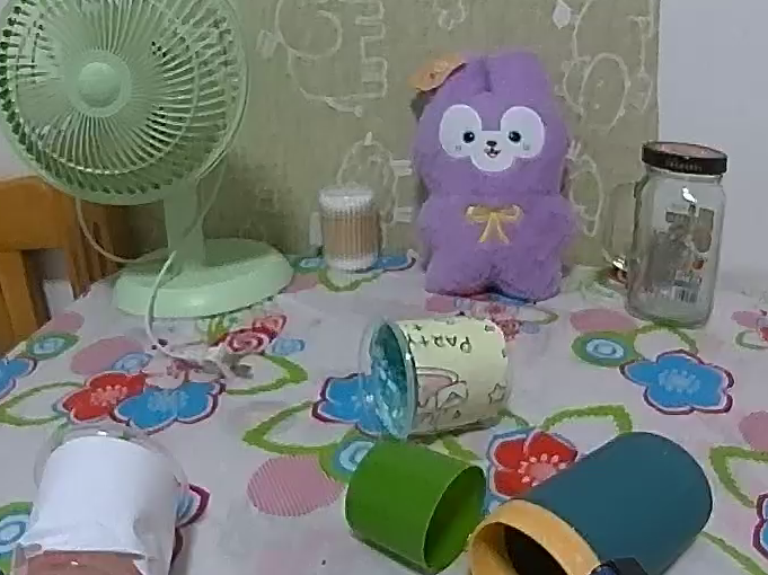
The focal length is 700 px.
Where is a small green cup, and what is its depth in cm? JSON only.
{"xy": [414, 502], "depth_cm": 29.2}
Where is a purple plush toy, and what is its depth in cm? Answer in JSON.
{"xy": [490, 151], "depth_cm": 55.3}
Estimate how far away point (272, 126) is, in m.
0.687
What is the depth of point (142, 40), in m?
0.468
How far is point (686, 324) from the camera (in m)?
0.504
